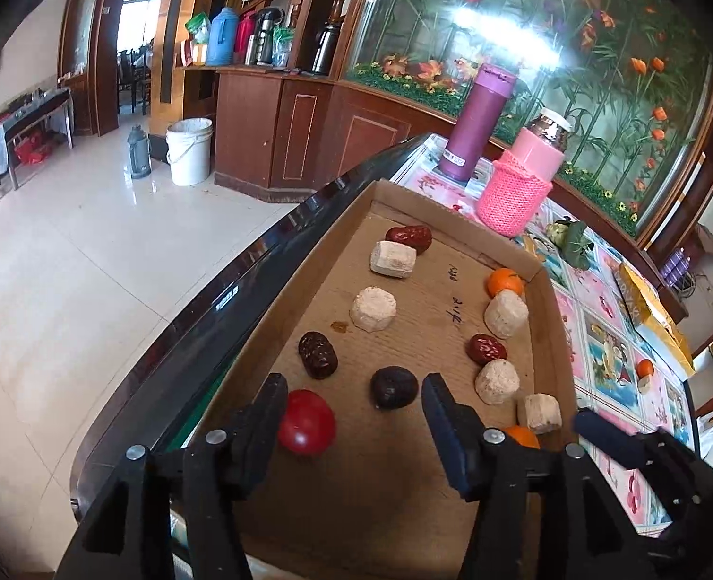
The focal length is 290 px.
**Question:** The spot at <238, 264> is further than the spot at <358, 344> by how much in millimetres? Digits only.
**Answer:** 37

**Question:** Could you figure out which of the spot at <325, 207> and the spot at <161, 110> is farther away?
**Answer:** spot at <161, 110>

**Question:** Which one is closer up, the spot at <289, 260> or the spot at <363, 414>?
**Answer:** spot at <363, 414>

**Question:** I want to know how far the spot at <497, 179> is from the camera. (in millimetres) Digits only.
**Answer:** 331

**Question:** How distant is the spot at <358, 344> from the spot at <161, 110> in millimetres? Digits only.
**Answer:** 2217

**Question:** Can you measure the spot at <497, 179> to the spot at <363, 414> in millimetres? Digits only.
**Answer:** 334

**Question:** Roughly how far is the spot at <238, 264> from the spot at <325, 207> in the actual scene in millimetres? Digits only.
**Answer:** 118

